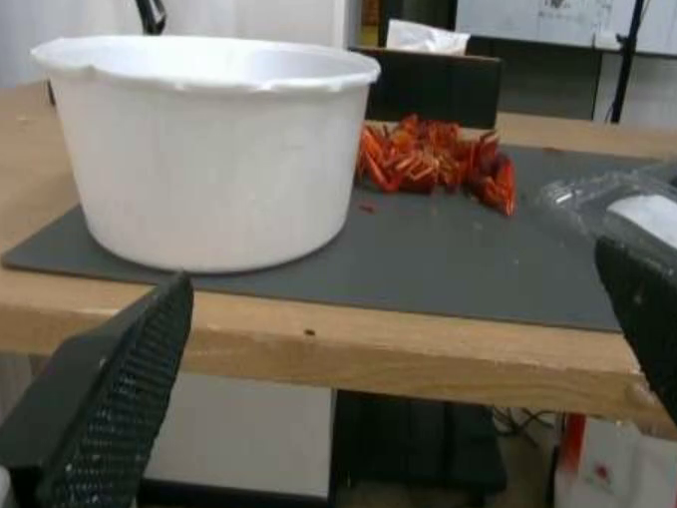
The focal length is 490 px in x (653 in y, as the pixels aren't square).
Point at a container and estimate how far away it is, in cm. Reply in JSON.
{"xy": [212, 147], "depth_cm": 25.7}
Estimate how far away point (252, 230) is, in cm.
28.5
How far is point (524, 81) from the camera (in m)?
2.73
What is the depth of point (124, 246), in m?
0.29
